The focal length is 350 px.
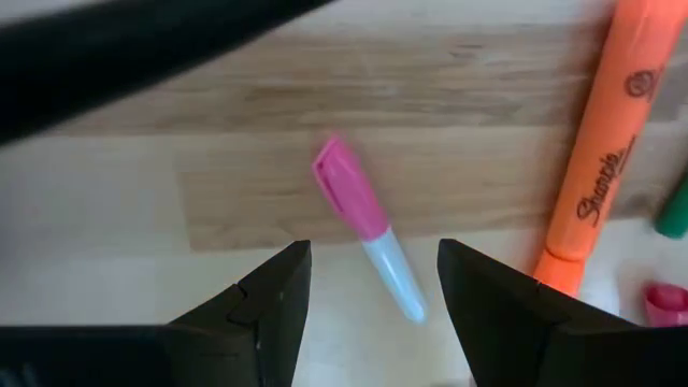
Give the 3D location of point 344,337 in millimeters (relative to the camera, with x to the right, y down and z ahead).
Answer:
(-1, 62, 154)

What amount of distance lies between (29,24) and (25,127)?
28 millimetres

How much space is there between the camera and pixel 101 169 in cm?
10.8

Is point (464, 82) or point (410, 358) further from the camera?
point (410, 358)

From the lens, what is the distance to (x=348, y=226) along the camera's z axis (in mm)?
133

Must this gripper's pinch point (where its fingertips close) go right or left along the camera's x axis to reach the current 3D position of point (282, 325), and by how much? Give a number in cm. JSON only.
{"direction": "left", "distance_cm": 2.4}

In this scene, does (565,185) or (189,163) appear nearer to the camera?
(189,163)

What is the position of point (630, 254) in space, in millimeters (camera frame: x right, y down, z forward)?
(138, 28, 167)

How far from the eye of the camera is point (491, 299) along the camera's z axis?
76 mm

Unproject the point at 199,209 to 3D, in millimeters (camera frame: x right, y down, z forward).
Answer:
(-50, 4, 119)

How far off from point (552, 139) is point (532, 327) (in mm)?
96

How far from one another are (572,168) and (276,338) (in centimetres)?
12.2

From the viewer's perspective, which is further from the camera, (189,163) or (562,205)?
(562,205)

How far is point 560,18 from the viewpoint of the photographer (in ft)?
0.380

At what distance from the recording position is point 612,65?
4.49 inches

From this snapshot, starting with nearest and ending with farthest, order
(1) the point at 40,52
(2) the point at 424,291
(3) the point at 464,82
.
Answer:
1. (1) the point at 40,52
2. (3) the point at 464,82
3. (2) the point at 424,291

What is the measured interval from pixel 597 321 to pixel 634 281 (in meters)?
0.157

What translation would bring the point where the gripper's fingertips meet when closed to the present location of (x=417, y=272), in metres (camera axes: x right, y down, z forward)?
(0.020, 0.013, 0.038)

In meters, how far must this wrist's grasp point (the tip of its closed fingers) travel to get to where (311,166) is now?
0.039

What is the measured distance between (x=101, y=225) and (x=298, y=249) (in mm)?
71

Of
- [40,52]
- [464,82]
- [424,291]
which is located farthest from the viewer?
[424,291]

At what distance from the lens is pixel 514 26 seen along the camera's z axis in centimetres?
11.4

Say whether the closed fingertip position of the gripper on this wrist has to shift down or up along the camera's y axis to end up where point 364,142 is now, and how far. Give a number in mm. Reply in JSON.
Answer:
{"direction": "up", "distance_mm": 38}

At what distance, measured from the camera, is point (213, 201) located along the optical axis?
0.119m

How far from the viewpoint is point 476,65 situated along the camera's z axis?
0.117 metres

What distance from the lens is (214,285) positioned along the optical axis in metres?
0.132
